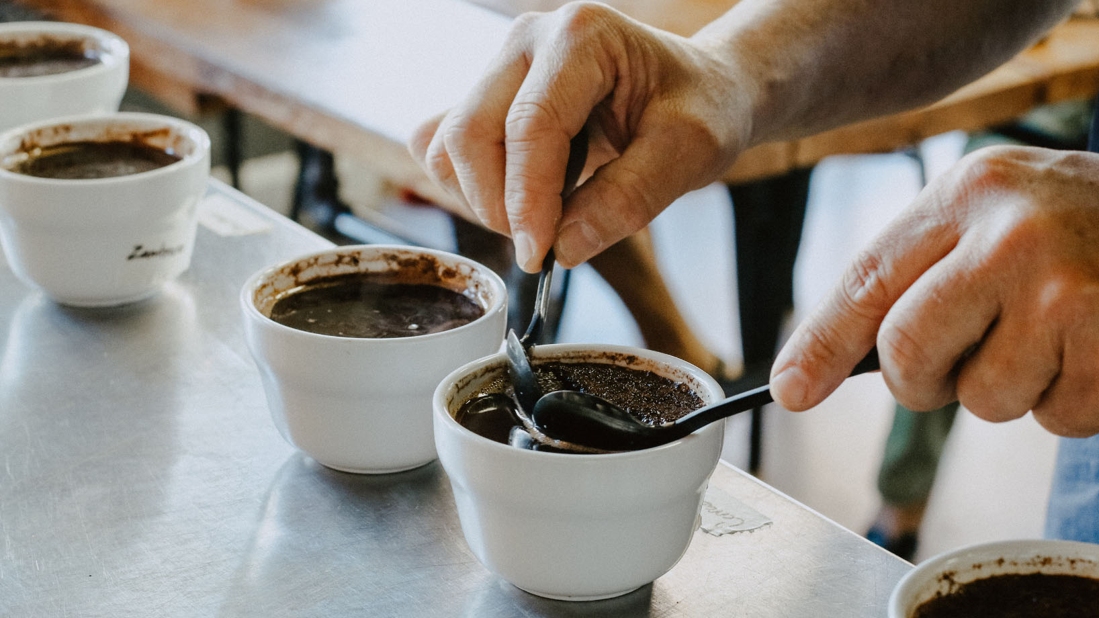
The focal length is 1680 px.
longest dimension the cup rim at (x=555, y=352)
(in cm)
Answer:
10 cm.
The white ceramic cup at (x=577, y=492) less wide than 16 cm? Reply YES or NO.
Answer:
YES.
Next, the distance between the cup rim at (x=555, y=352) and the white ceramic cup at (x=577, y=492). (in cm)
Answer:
8 cm.
